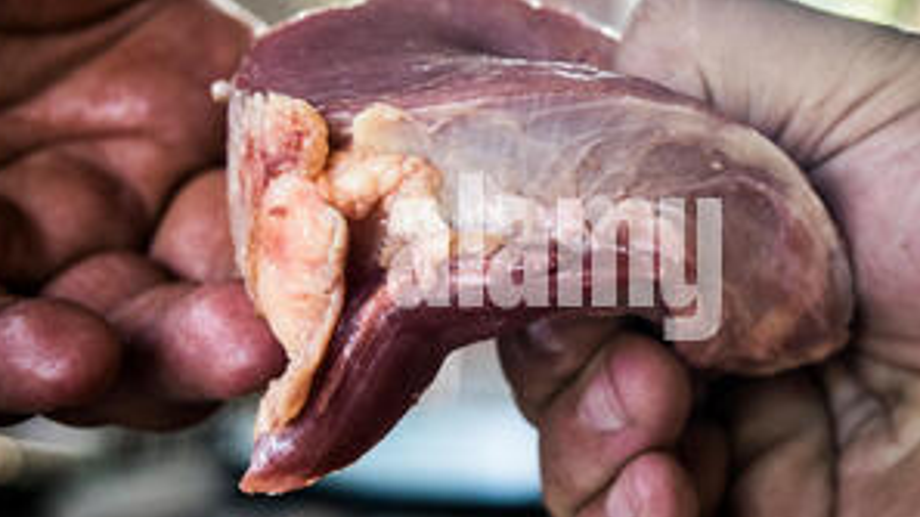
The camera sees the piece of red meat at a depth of 22.0cm.
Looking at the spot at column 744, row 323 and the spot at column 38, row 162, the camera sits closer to the spot at column 744, row 323.
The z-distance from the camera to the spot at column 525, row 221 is 21.7cm.
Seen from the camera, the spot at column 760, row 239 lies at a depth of 23.4cm.
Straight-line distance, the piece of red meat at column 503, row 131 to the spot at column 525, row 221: 1.5cm.
